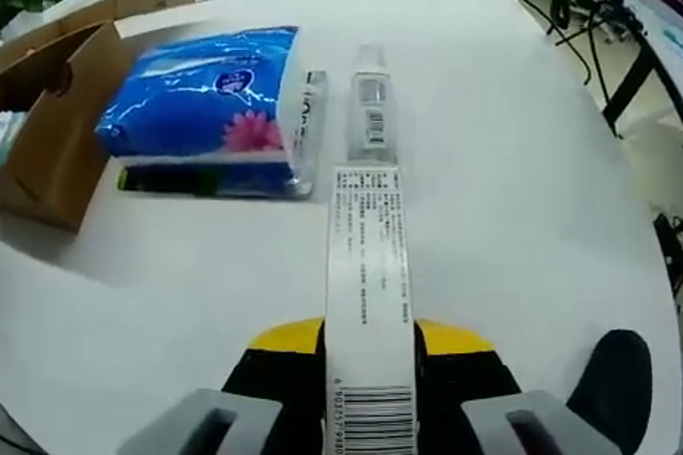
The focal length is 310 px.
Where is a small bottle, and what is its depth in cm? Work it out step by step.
Position in the image: (371, 121)
Opposite edges: (351, 104), (393, 104)
Span in pixels = 393 - 351 = 42 px
Real span: about 2.7 cm
Depth = focal length * real span / span in pixels = 310 * 2.7 / 42 = 19.9 cm
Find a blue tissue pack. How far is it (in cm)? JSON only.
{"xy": [211, 99], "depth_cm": 14.9}
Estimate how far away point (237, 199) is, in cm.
18.4
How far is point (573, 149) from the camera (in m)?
0.218
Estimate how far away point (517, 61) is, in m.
0.286
